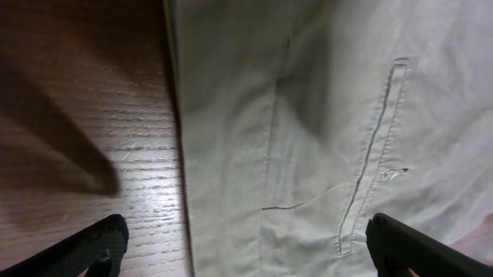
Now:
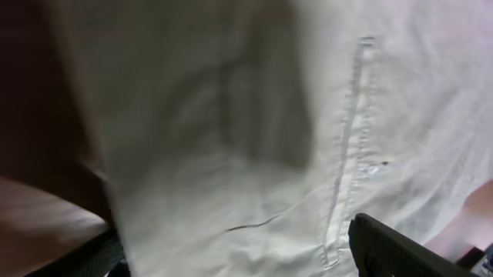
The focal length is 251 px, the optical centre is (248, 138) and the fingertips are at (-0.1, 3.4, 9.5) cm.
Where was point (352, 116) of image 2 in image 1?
[378, 125]
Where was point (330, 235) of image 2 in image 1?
[346, 227]
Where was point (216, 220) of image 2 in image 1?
[254, 199]
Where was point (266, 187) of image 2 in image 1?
[298, 178]
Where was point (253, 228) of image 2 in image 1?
[282, 210]
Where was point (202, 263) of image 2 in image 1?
[240, 233]
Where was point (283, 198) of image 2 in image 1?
[310, 188]
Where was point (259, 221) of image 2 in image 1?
[288, 205]
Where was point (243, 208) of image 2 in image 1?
[276, 193]
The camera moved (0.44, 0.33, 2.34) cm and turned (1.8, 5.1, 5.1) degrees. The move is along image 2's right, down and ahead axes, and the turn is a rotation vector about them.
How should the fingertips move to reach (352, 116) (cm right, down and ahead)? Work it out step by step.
Same point in image 1: (378, 125)
Lens distortion: small
Without the rotation = (378, 125) rotated by (-1.8, -5.1, -5.1) degrees = (349, 123)
Shift in y = 123 - 116 = 7 px, too small to triangulate
Depth by eye: about 12.7 cm
Right of the camera = (x - centre x) * depth / focal length = (352 - 248) * 12.7 / 251 = 5.3 cm
Down from the camera = (y - centre y) * depth / focal length = (116 - 138) * 12.7 / 251 = -1.1 cm
Offset = (right, down, depth) - fingertips = (5.3, -1.1, 12.7) - (-0.1, 3.4, 9.5) = (5.4, -4.5, 3.2) cm
Is that point where the fingertips would close? no
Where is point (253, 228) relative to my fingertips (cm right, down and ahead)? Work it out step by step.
Same point in image 1: (282, 210)
Lens distortion: small, but the shift is too small to rely on once the turn is undone
Depth by eye: about 11.7 cm
Right of the camera = (x - centre x) * depth / focal length = (253 - 248) * 11.7 / 251 = 0.2 cm
Down from the camera = (y - centre y) * depth / focal length = (228 - 138) * 11.7 / 251 = 4.2 cm
Offset = (right, down, depth) - fingertips = (0.2, 4.2, 11.7) - (-0.1, 3.4, 9.5) = (0.3, 0.8, 2.2) cm
Is that point where the fingertips would close? no
